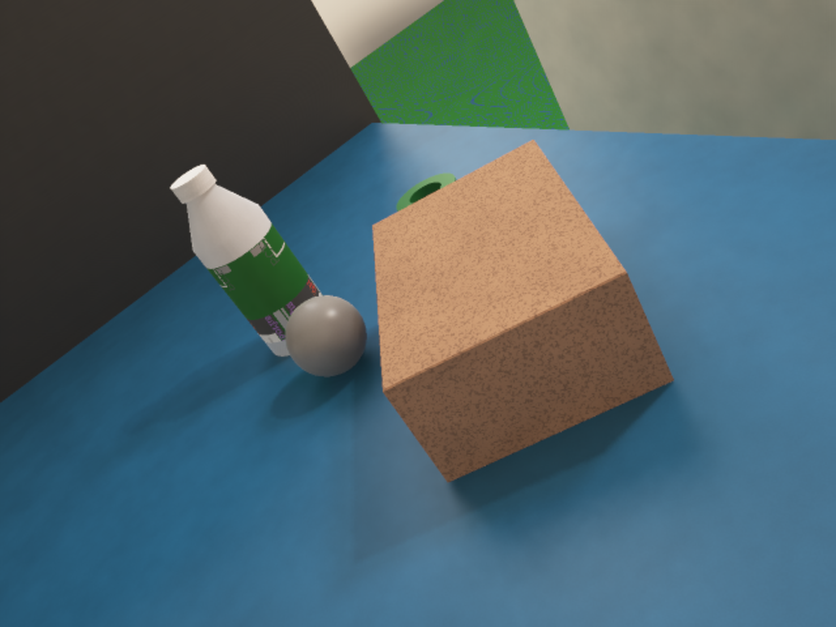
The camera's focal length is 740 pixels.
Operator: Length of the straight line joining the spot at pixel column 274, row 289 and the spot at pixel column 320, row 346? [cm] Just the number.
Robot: 8.9
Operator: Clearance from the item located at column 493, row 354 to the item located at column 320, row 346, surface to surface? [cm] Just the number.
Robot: 3.4
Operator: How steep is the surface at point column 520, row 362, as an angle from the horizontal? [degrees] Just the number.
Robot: 90
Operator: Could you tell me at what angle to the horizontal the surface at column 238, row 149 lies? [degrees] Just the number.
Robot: 90
